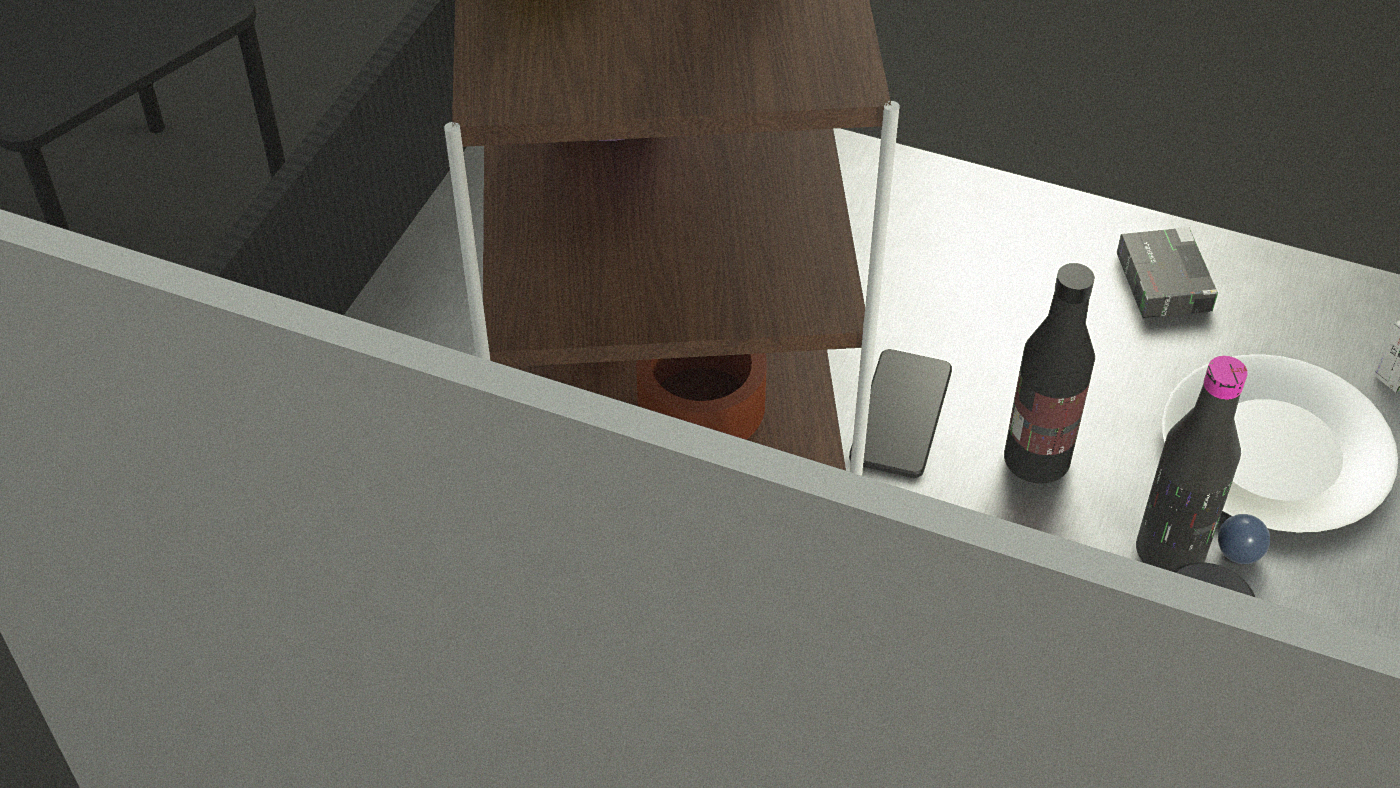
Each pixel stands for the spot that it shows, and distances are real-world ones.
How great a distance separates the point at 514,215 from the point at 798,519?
1.481ft

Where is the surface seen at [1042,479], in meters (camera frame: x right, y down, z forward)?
(0.303, 0.076, 1.646)

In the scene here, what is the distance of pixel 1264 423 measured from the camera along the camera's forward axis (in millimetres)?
1690

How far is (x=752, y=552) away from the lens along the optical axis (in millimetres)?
965

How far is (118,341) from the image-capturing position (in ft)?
3.47

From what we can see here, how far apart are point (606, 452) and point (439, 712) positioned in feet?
1.19

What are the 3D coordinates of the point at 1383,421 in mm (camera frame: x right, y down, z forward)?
(615, 25, 1675)

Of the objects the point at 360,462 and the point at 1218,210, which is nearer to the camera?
the point at 360,462

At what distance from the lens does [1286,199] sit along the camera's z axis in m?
3.17

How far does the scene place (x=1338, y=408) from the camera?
1.69 meters

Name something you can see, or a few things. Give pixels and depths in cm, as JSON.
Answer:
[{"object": "box", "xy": [1166, 272], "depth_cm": 178.4}, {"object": "bottle", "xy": [1194, 473], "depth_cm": 148.1}]

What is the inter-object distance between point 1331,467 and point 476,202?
33.98 inches

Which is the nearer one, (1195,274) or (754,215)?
(754,215)

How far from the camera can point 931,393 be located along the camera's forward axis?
1.71m

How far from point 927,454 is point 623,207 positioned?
0.48m

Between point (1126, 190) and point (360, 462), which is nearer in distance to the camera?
point (360, 462)

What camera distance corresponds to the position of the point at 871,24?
1.13 metres

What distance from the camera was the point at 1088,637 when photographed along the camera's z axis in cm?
90.7
